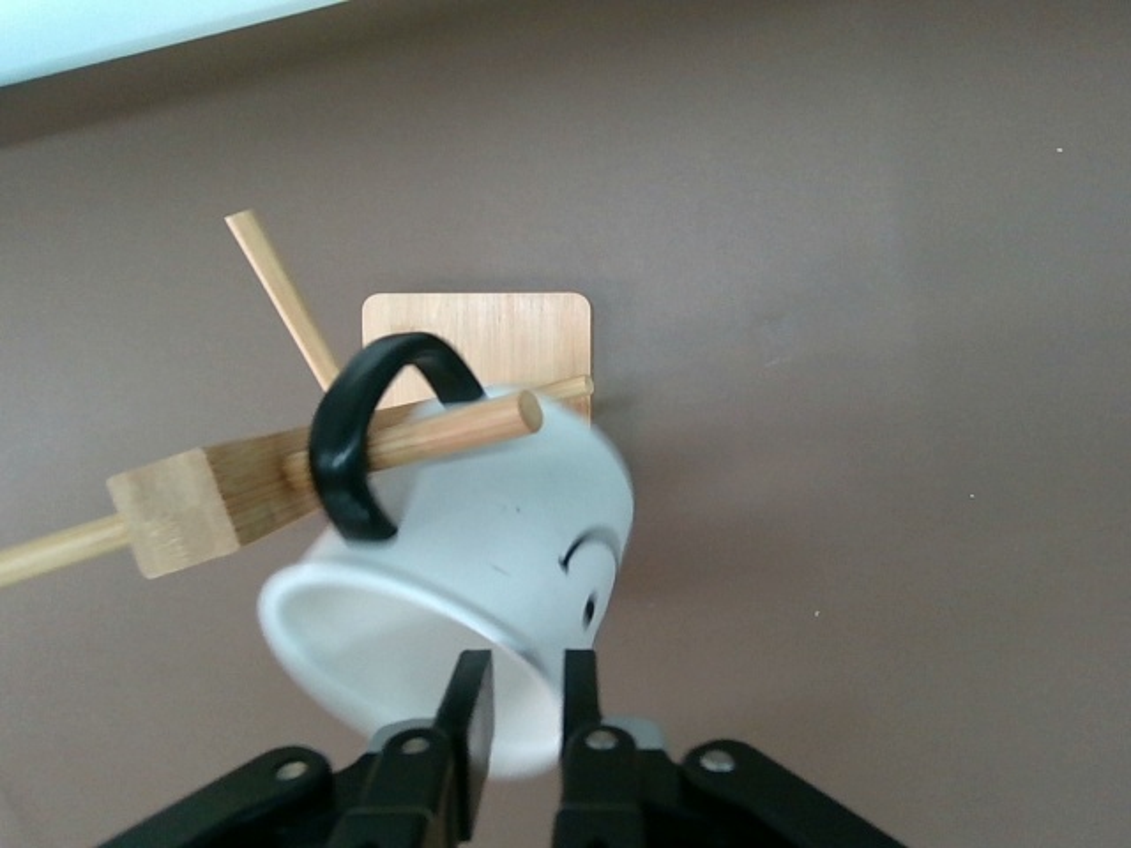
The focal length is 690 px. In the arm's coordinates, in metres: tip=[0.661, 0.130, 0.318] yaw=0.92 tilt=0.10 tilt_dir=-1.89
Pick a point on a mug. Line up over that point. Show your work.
Mug: pixel (476, 573)
Spot straight below the gripper: (530, 683)
Offset right in the image ~ -0.015 m
Offset up in the image ~ 0.025 m
Image right, in the arm's axes = (cos(yaw), sin(yaw)) = (cos(0.92), sin(0.92)) = (0.606, 0.796)
Image up, in the arm's axes = (-sin(yaw), cos(yaw)) = (-0.796, 0.606)
Move = offset right * image right + offset up * image up = -0.015 * (0.606, 0.796) + 0.025 * (-0.796, 0.606) = (-0.029, 0.003) m
Target = tip + move = (0.661, 0.130) + (-0.029, 0.003) = (0.632, 0.133) m
Distance to move = sqrt((-0.029)**2 + 0.003**2) = 0.029 m
Lined up to begin with (within 0.02 m)? 0.029 >= 0.02, so no
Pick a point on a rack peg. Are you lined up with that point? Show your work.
Rack peg: pixel (449, 430)
Spot straight below the gripper: (530, 683)
Offset right in the image ~ -0.016 m
Offset up in the image ~ 0.063 m
Image right, in the arm's axes = (cos(yaw), sin(yaw)) = (cos(0.92), sin(0.92)) = (0.606, 0.796)
Image up, in the arm's axes = (-sin(yaw), cos(yaw)) = (-0.796, 0.606)
Move = offset right * image right + offset up * image up = -0.016 * (0.606, 0.796) + 0.063 * (-0.796, 0.606) = (-0.060, 0.025) m
Target = tip + move = (0.661, 0.130) + (-0.060, 0.025) = (0.601, 0.155) m
Distance to move = sqrt((-0.060)**2 + 0.025**2) = 0.065 m
Lined up (within 0.02 m)? 0.065 >= 0.02, so no
